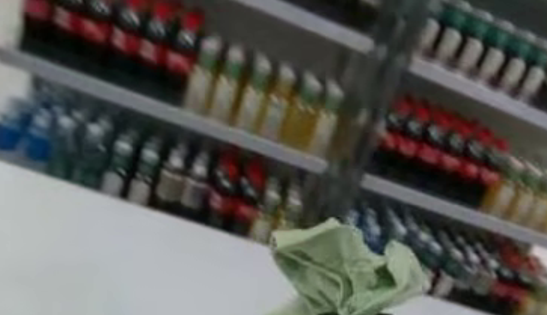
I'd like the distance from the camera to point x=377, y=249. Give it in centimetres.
Somewhere near 148.1 centimetres.
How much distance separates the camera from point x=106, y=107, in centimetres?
Roughly 159.6 centimetres.
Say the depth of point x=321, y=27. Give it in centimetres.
The depth is 135.7 centimetres.
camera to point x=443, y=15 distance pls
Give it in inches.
About 54.9 inches.
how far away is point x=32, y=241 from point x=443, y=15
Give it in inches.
Best guess: 49.1 inches.
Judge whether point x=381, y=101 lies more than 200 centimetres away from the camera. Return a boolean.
false
